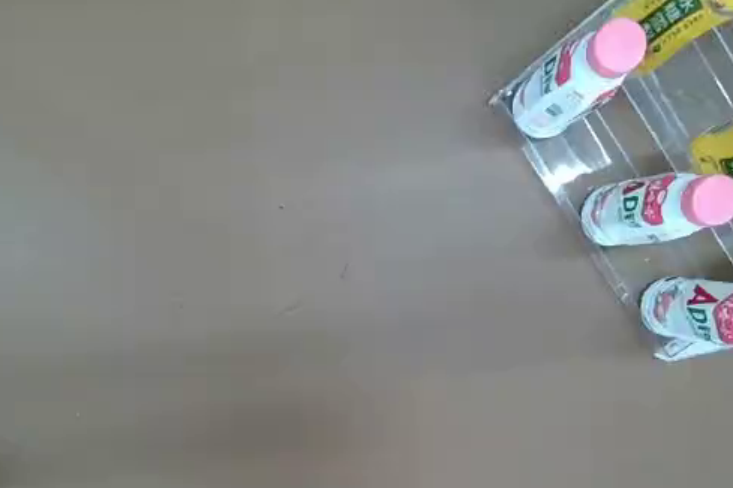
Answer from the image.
**Which half of the frame is the worse place to drop a tool that must not touch the bottle seen at (582, 74), right or left?
A: left
B: right**
B

**If you cut the picture in two and binned the half without the bottle seen at (582, 74), which half, right or left, did you bin?
A: left
B: right**
A

**If a crop mistakenly cut the pink cap seen at (618, 45) out of the photo, which half was kept, right or left?
A: left
B: right**
A

